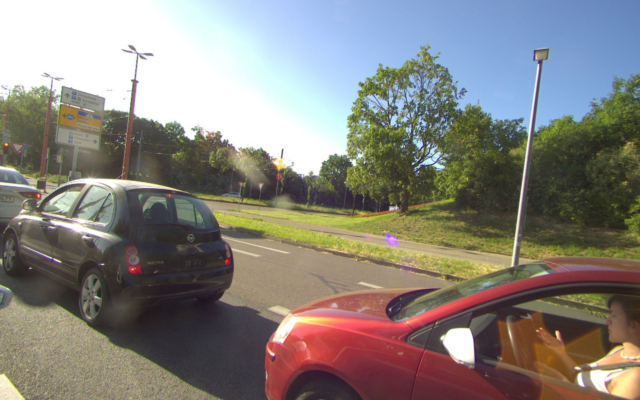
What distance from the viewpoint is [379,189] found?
41.4 meters

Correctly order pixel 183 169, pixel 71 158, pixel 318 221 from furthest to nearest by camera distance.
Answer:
pixel 183 169, pixel 71 158, pixel 318 221

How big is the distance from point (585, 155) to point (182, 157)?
74.6 meters

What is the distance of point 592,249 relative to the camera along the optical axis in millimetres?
14411

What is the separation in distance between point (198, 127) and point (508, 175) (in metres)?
69.8

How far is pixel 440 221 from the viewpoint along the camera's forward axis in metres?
20.7

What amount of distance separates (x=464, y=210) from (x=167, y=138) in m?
61.3

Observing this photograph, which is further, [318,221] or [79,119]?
[318,221]

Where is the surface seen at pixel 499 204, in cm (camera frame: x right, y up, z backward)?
(1073, 25, -1979)

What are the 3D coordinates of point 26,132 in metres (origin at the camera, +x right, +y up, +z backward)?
(-58.78, 14.72, -65.57)

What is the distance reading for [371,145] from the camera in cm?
2025

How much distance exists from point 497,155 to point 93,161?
72403 mm

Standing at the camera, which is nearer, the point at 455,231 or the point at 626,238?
the point at 626,238

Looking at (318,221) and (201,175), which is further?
(201,175)

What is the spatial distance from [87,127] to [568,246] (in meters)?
27.1

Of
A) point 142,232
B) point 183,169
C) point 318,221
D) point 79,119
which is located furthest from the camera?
point 183,169

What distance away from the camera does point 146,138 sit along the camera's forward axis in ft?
204

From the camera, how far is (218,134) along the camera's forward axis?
77847 mm

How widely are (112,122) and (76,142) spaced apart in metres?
51.9

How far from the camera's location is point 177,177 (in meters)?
70.1

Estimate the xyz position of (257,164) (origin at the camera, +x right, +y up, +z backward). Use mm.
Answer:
(-9396, 6203, -48109)

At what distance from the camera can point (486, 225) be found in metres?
18.7

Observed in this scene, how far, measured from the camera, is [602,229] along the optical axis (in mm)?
16173
